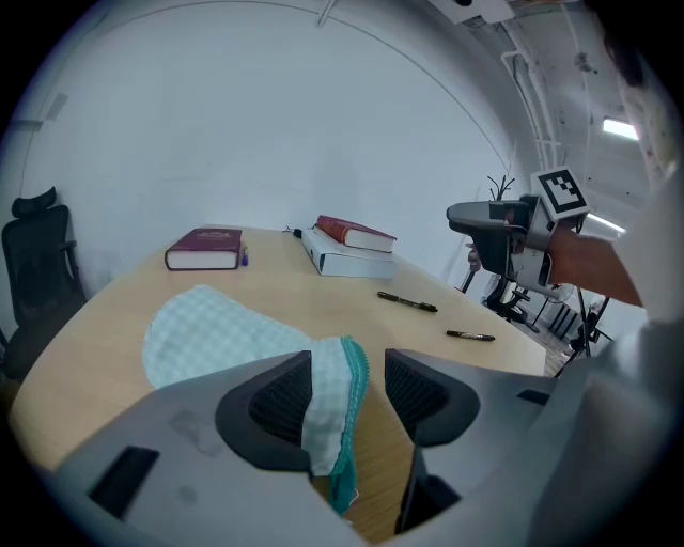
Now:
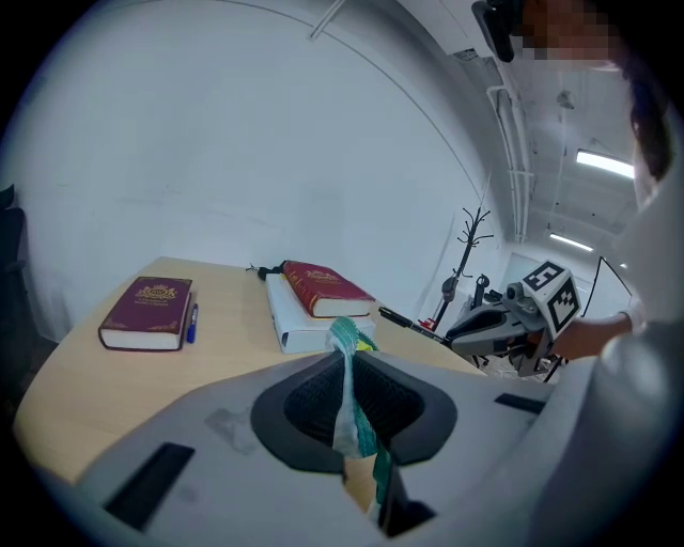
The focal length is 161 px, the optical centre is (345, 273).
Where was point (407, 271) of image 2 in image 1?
[432, 238]
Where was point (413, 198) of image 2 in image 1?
[434, 164]
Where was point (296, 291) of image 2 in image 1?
[329, 232]
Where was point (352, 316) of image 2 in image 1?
[377, 251]
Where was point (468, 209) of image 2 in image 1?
[493, 178]
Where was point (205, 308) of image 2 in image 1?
[253, 250]
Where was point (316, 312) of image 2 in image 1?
[348, 241]
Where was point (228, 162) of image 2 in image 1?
[261, 139]
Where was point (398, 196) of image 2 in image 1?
[419, 162]
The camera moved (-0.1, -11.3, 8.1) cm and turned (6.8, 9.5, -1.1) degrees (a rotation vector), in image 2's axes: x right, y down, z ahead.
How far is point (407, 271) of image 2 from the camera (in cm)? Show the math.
Match in image 1: (432, 238)
Lens distortion: too large to triangulate
Depth ≈ 129.6 cm
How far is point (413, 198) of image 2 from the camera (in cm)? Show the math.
Match in image 1: (434, 164)
Lens distortion: too large to triangulate
Depth ≈ 104.6 cm
